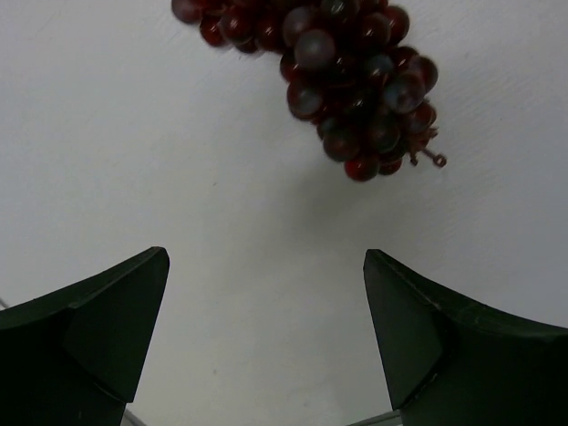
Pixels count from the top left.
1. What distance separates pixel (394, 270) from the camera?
About 0.115 metres.
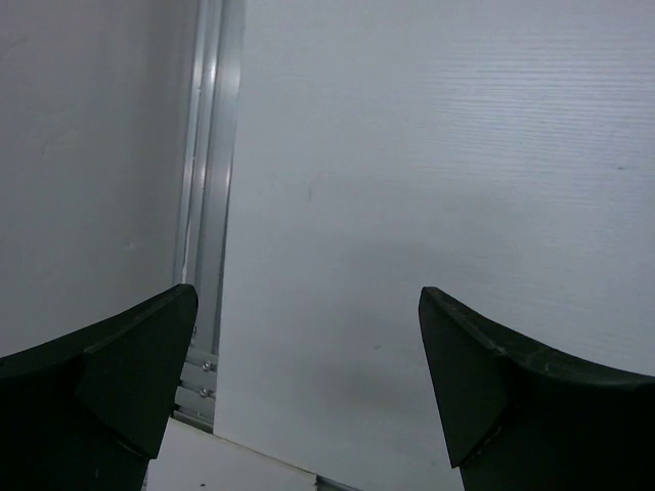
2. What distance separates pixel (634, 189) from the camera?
About 0.263 metres.
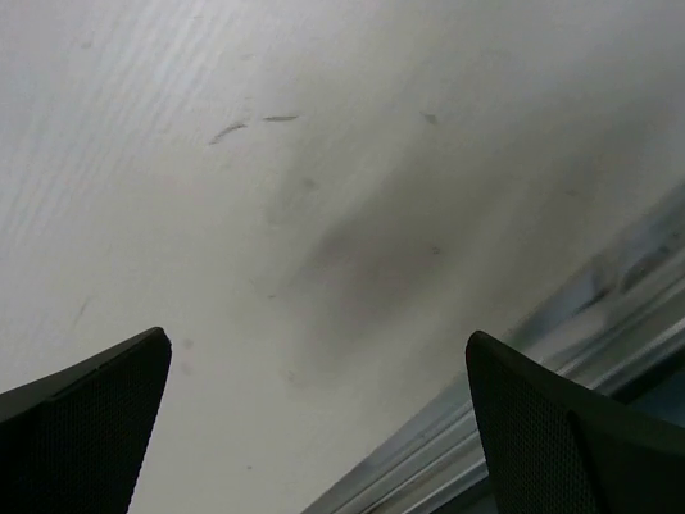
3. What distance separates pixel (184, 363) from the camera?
About 0.238 metres.
